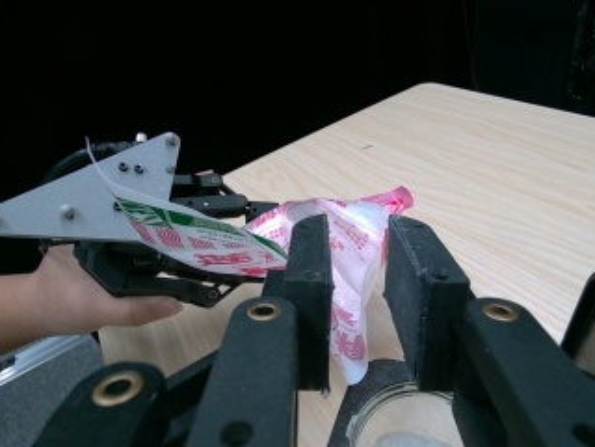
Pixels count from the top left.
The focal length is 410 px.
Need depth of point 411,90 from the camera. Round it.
68 centimetres
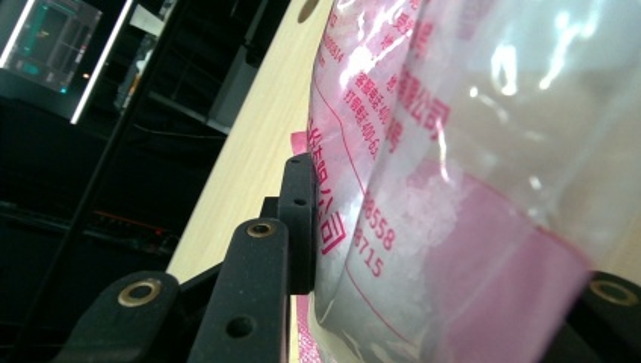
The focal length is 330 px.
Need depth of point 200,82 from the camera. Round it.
168 centimetres
